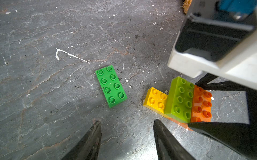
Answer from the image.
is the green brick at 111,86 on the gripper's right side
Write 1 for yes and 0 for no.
0
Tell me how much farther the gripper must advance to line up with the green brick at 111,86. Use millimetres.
Still 65 millimetres.
